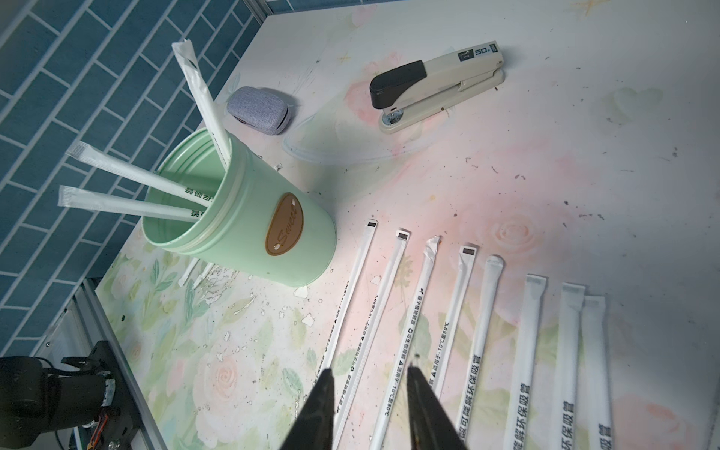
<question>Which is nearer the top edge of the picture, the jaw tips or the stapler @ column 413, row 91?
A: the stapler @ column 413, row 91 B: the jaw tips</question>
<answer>A</answer>
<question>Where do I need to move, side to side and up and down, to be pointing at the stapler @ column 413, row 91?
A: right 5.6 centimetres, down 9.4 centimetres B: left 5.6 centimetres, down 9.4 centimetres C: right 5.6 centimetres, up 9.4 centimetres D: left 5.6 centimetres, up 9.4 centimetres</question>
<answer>C</answer>
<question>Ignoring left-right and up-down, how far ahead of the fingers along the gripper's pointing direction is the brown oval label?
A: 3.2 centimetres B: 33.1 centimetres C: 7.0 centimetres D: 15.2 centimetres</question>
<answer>D</answer>
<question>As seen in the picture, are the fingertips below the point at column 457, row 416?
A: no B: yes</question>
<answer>A</answer>
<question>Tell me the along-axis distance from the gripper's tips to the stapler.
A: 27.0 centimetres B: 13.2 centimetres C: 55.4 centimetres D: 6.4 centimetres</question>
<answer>A</answer>
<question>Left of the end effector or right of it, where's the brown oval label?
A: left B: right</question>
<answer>A</answer>
